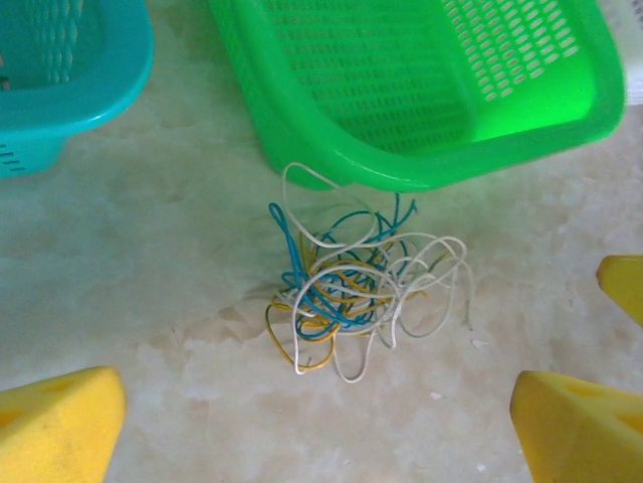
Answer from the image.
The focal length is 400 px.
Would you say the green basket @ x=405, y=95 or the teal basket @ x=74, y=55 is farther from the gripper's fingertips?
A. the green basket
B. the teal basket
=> A
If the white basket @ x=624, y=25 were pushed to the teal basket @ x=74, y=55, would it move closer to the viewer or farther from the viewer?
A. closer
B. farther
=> A
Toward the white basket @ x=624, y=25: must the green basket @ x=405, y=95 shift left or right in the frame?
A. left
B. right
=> B
